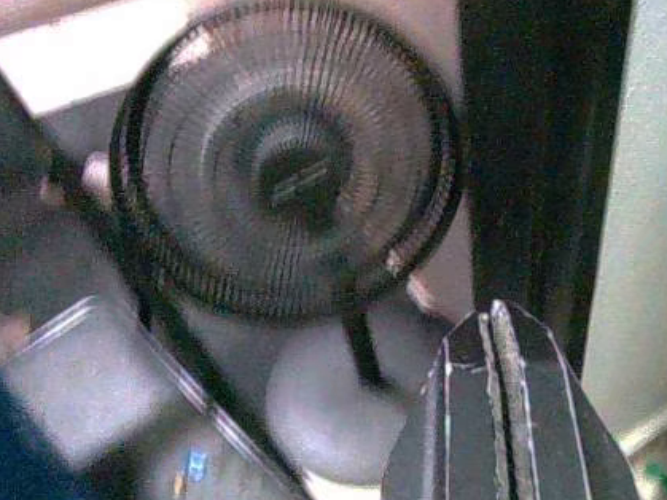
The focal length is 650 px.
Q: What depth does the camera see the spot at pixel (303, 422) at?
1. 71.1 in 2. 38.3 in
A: 2
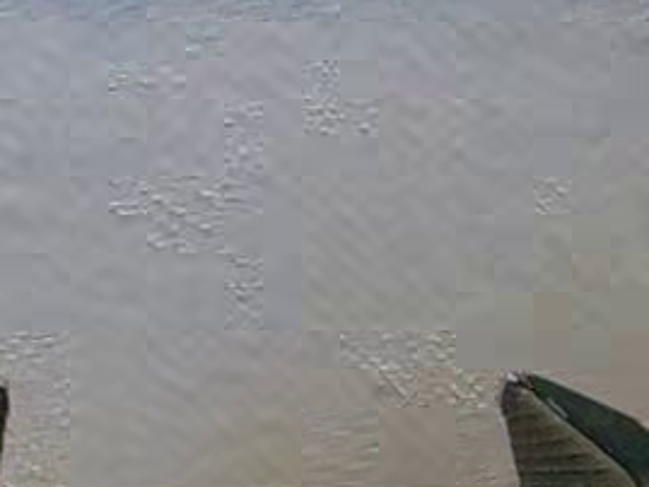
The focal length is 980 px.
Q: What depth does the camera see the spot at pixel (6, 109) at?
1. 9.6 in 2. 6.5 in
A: 1
